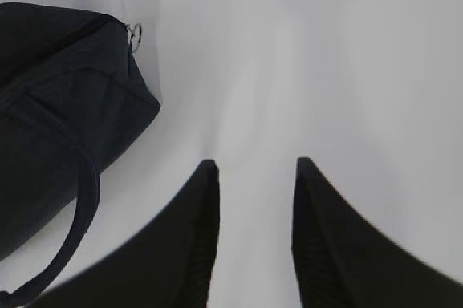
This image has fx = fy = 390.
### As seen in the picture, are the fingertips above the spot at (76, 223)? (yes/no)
Yes

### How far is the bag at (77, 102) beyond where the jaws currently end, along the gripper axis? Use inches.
6.9 in

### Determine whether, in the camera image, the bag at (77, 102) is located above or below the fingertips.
Above

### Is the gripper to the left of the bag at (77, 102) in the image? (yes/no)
No

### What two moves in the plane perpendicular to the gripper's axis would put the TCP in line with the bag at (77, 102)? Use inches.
Left 5.1 in / down 1.9 in

